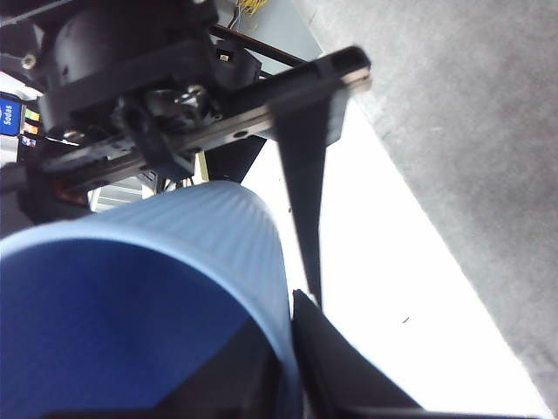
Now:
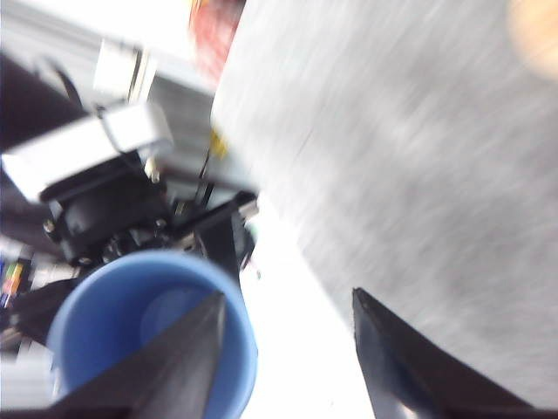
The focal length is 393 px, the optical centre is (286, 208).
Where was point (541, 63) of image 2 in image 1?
out of view
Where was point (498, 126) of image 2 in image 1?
out of view
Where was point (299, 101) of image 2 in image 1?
out of view
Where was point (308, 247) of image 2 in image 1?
[391, 131]
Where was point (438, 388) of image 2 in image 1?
on the gripper
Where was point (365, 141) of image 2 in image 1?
out of view
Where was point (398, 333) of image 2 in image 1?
on the gripper
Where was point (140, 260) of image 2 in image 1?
moved
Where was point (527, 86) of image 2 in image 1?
out of view
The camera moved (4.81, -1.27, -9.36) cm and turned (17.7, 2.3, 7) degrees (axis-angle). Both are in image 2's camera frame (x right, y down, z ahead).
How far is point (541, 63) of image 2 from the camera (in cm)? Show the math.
Same point in image 1: out of view, so can't triangulate
Depth by eye ~ 24.5 cm
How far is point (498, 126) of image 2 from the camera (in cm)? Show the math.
Same point in image 1: out of view, so can't triangulate
Depth by eye ~ 26.4 cm
